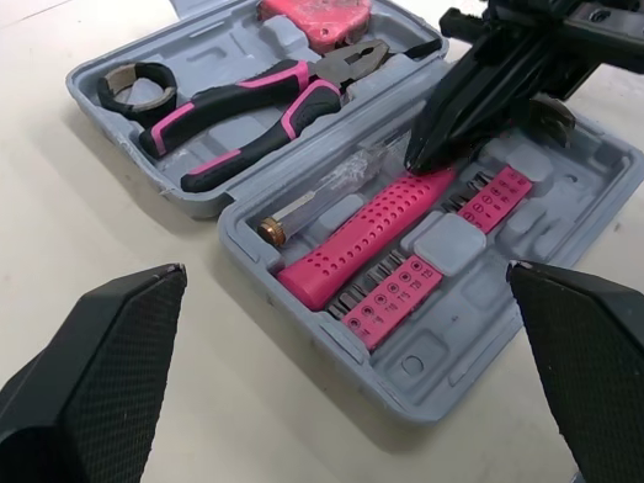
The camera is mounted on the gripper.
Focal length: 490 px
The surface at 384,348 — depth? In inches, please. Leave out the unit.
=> 7.4
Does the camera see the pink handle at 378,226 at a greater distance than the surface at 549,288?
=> Yes.
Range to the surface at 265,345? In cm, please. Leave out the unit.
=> 19.3
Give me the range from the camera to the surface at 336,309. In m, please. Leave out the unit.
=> 0.190
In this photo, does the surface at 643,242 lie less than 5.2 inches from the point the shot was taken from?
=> No.
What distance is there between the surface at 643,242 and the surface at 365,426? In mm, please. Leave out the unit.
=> 163
